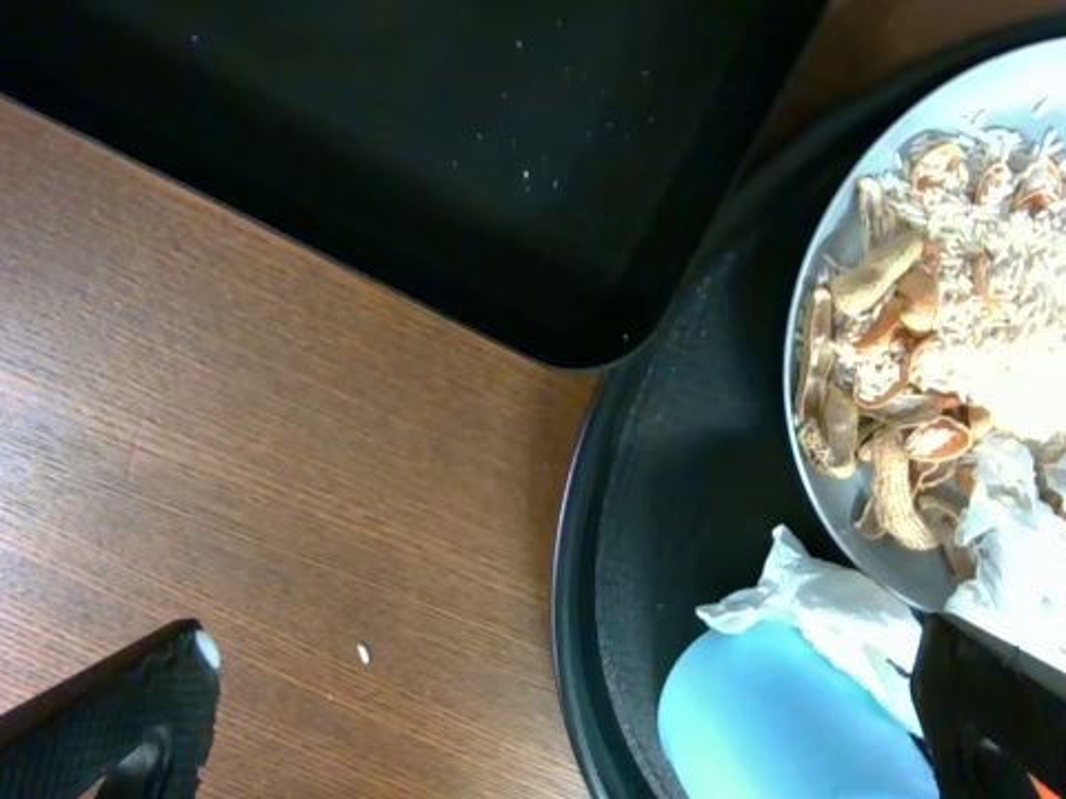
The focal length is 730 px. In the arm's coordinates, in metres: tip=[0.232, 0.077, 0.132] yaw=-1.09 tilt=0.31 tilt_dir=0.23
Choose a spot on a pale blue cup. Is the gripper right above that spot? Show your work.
Pale blue cup: pixel (780, 722)
Where the gripper would land: (531, 436)
Offset right in the image ≈ 0.070 m
Offset up in the image ≈ -0.074 m
Image right, in the arm's axes = (cos(yaw), sin(yaw)) = (cos(-1.09), sin(-1.09)) = (0.462, -0.887)
Image up, in the arm's axes = (-sin(yaw), cos(yaw)) = (0.887, 0.462)
Move = offset right × image right + offset up × image up = 0.070 × (0.462, -0.887) + (-0.074) × (0.887, 0.462) = (-0.033, -0.096) m
Target = tip + move = (0.232, 0.077) + (-0.033, -0.096) = (0.199, -0.019) m
Length of the move = √((-0.033)² + (-0.096)²) = 0.102 m
Lined up (within 0.02 m)? 0.102 ≥ 0.02, so no
